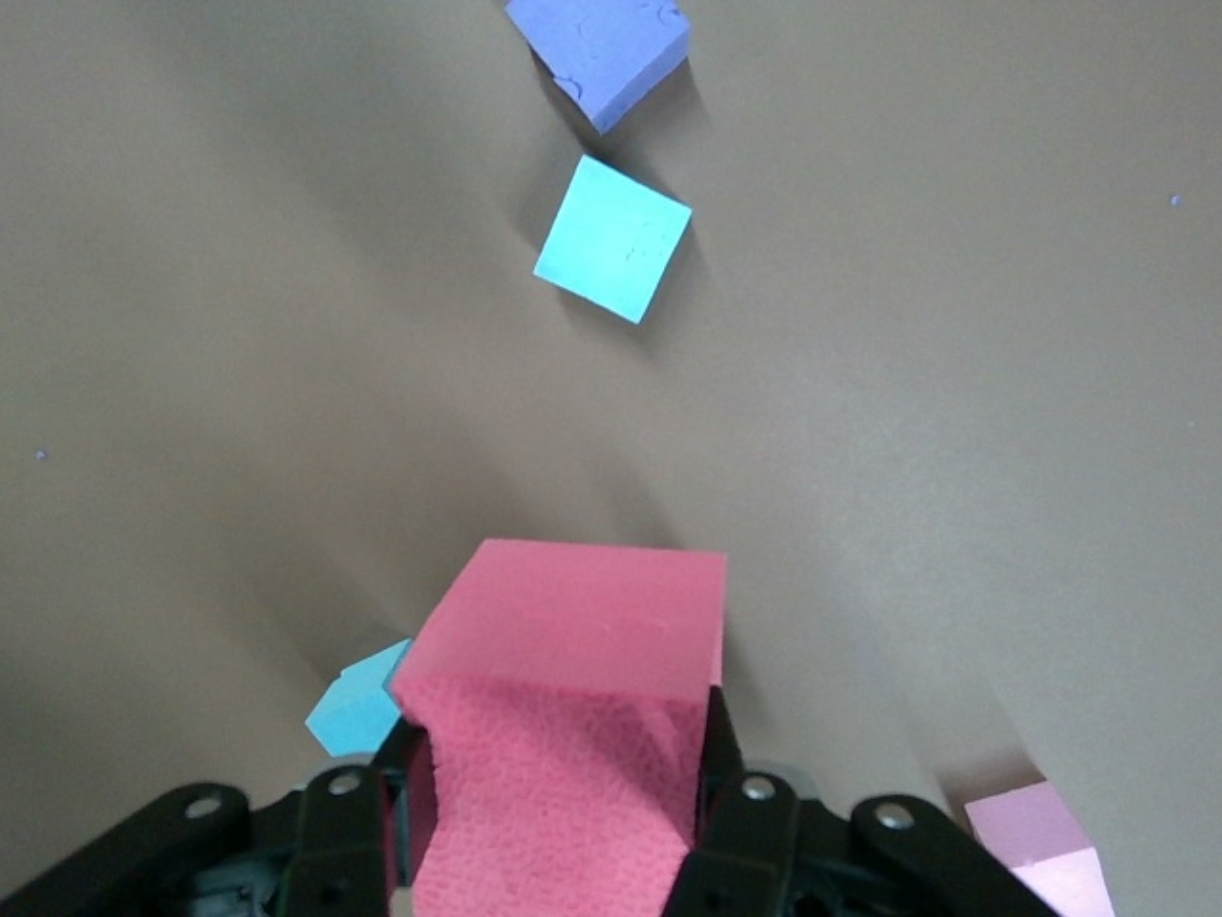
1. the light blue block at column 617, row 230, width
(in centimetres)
5.7 cm or so.
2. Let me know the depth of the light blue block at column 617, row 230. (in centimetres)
Maybe 35.9 cm.
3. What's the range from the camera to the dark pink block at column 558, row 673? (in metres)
Looks like 0.130 m.
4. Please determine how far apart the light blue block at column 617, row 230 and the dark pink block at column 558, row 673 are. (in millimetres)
I get 275 mm.
